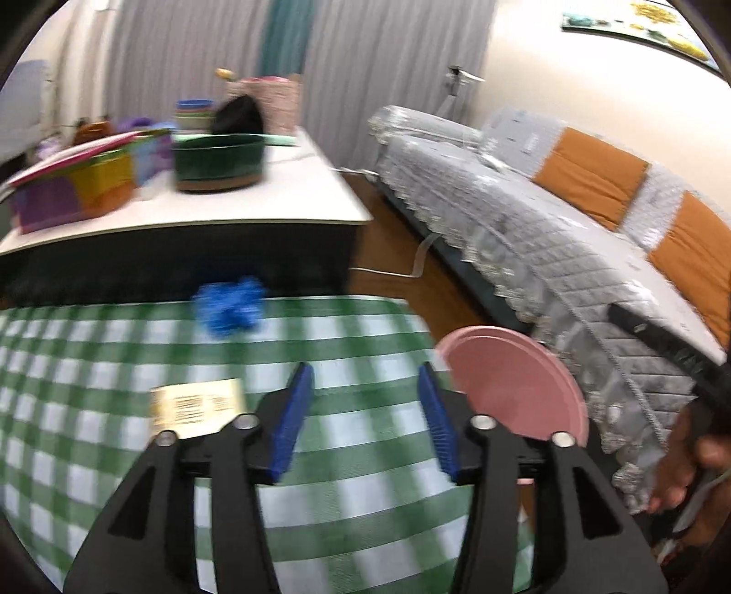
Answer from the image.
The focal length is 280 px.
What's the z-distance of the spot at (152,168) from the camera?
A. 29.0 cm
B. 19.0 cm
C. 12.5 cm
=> A
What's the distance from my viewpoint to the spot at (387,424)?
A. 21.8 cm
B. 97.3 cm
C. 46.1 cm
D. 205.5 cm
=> A
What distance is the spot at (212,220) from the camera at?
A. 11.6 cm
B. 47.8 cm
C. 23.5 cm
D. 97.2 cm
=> C
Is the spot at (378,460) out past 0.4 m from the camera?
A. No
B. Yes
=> A
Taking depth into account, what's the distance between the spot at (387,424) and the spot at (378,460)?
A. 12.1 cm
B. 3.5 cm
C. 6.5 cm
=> B
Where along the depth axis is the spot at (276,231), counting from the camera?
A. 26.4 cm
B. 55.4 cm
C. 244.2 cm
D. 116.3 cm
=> A
